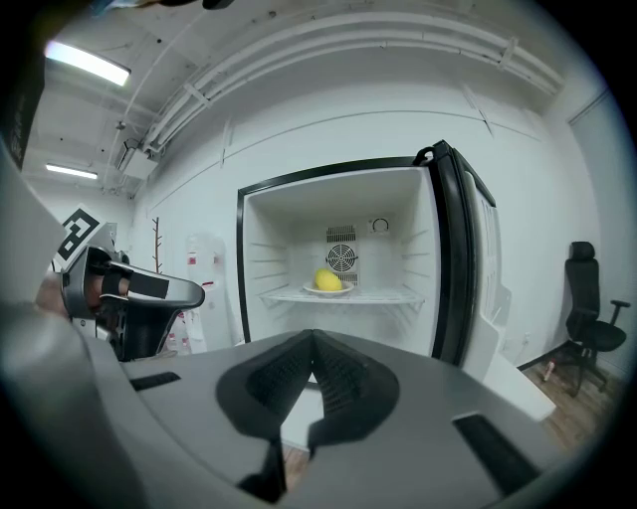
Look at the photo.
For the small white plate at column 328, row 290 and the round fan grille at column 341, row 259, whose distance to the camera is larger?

The round fan grille lies farther out.

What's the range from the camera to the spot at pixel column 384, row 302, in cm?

Roughly 26.2 cm from the viewpoint.

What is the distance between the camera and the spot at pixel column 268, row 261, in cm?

The spot at pixel column 268, row 261 sits about 38.7 cm away.

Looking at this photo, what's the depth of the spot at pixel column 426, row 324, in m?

0.220 m or so.

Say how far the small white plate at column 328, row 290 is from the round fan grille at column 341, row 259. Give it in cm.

Looks like 14.8 cm.

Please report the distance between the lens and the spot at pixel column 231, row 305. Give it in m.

I'd estimate 1.213 m.

